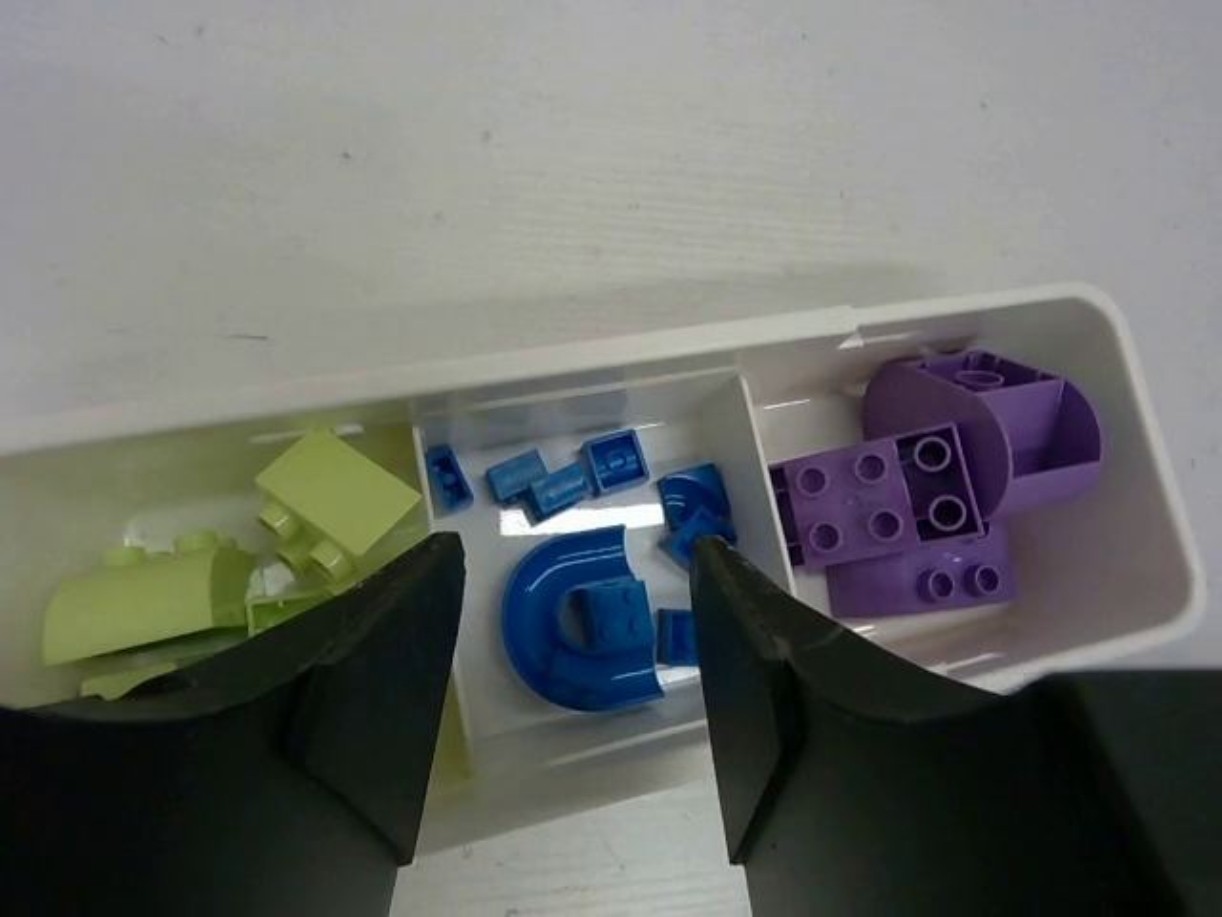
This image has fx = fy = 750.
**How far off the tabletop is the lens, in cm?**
22.0

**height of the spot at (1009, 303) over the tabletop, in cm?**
6.0

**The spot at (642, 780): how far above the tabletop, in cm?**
5.1

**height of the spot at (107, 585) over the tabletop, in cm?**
4.7

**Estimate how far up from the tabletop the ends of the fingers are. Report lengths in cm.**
7.2

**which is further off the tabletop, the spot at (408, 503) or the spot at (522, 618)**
spot at (408, 503)

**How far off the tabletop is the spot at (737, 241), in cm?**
0.0

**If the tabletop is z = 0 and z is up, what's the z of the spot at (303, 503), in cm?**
5.6

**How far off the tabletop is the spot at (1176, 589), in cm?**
5.7

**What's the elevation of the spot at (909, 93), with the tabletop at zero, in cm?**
0.0

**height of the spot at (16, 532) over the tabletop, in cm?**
5.0

